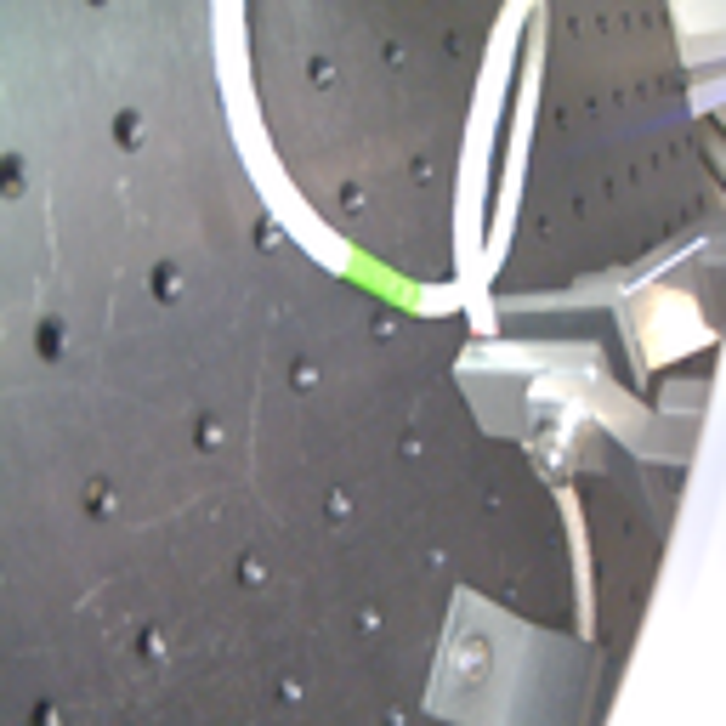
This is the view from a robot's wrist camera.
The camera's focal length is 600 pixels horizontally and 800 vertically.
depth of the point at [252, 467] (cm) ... 12.7
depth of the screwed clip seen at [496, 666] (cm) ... 16.8
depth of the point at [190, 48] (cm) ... 11.8
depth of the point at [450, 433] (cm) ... 16.1
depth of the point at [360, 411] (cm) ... 14.4
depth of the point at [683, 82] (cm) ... 26.7
